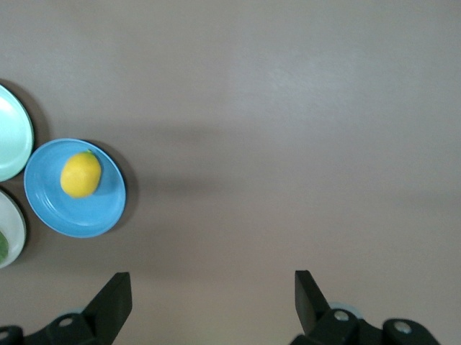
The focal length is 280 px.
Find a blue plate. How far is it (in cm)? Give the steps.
Pixel: (83, 217)
Edge pixels: (36, 150), (113, 226)
Apparent span = √((113 - 36)² + (226 - 150)²) = 108 px
Physical span ≈ 19.9 cm
Depth = focal length · physical span / apparent span = 280 · 19.9 / 108 = 51.6 cm
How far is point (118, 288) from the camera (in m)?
0.132
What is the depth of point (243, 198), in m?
0.545
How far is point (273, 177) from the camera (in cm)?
53.3
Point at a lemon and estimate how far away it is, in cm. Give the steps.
Pixel: (81, 174)
Edge pixels: (71, 157), (90, 194)
Apparent span = √((90 - 71)² + (194 - 157)²) = 42 px
Physical span ≈ 7.3 cm
Depth = focal length · physical span / apparent span = 280 · 7.3 / 42 = 48.7 cm
